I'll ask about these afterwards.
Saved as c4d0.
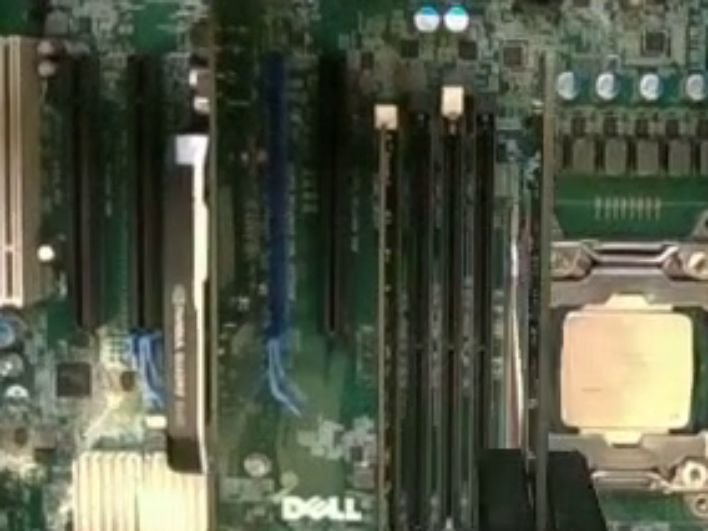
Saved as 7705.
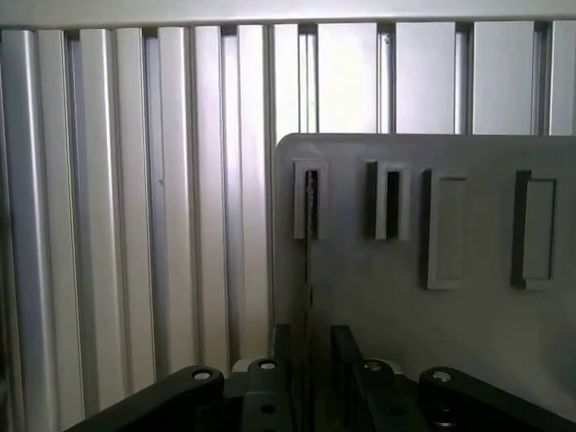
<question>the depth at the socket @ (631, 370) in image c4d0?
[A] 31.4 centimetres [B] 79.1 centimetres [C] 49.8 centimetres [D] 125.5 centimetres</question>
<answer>A</answer>
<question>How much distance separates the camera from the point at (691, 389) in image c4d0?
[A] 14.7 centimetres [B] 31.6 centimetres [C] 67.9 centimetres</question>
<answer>B</answer>
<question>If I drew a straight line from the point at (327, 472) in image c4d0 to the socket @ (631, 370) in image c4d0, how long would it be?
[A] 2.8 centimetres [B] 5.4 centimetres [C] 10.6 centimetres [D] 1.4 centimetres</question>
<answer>C</answer>
